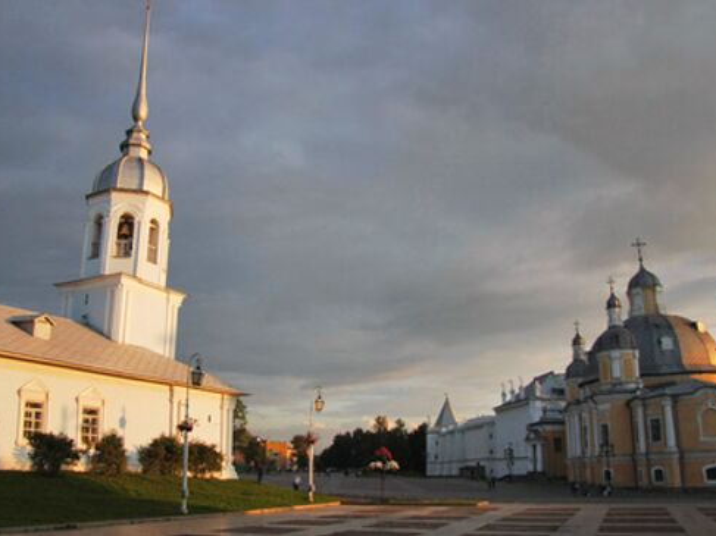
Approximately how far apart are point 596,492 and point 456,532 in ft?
126

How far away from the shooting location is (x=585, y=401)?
62.7m

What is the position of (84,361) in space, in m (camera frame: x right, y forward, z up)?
(-12.06, 31.37, -4.15)

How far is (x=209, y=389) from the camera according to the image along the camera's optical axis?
38.7 meters

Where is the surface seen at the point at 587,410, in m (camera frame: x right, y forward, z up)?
(19.48, 62.74, -12.14)

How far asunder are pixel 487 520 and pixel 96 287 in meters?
24.4

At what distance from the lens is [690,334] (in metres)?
63.8

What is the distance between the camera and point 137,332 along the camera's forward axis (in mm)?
38699

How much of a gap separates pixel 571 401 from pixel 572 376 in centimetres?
719

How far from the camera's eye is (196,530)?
19.0m

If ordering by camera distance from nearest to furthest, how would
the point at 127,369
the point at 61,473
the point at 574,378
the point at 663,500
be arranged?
1. the point at 61,473
2. the point at 127,369
3. the point at 663,500
4. the point at 574,378

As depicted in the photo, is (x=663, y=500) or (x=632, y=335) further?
(x=632, y=335)

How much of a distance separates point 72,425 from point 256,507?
945 centimetres

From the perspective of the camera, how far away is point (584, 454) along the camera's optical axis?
209ft

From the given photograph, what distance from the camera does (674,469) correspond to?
5384 centimetres

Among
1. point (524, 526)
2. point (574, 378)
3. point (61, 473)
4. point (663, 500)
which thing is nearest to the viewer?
point (524, 526)

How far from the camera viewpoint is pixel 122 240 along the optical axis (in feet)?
130

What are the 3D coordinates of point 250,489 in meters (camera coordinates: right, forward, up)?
(-5.04, 33.70, -10.39)

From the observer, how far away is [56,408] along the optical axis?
99.5 ft

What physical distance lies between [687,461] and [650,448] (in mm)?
2665

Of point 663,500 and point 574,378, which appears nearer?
point 663,500

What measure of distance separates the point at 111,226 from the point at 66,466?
46.4ft

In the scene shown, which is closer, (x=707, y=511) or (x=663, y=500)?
(x=707, y=511)
